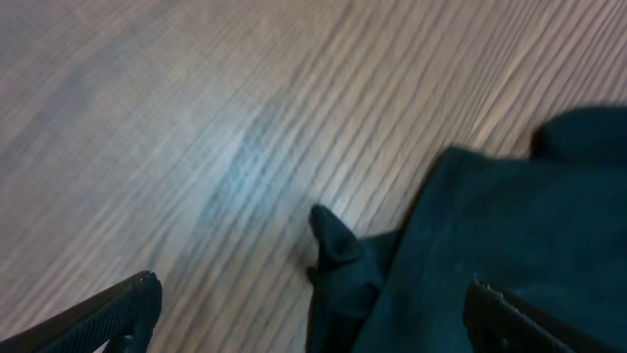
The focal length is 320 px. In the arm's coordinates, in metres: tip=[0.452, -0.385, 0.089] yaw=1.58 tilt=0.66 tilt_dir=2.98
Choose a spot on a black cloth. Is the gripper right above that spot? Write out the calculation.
Black cloth: at (516, 224)
Spot straight below the gripper: (291, 265)
Error right in the picture: about 0.143 m
Error up in the picture: about 0.026 m
Picture right, in the arm's axes = (cos(yaw), sin(yaw)) = (cos(1.58), sin(1.58)) = (-0.009, 1.000)
Picture up, in the arm's axes = (-sin(yaw), cos(yaw)) = (-1.000, -0.009)
Move = error right * picture right + error up * picture up = 0.143 * (-0.009, 1.000) + 0.026 * (-1.000, -0.009) = (-0.027, 0.143) m
New position = tip + move = (0.452, -0.385) + (-0.027, 0.143) = (0.425, -0.242) m
Length of the move = sqrt((-0.027)^2 + 0.143^2) = 0.146 m
Lined up (within 0.02 m)? 0.146 >= 0.02, so no
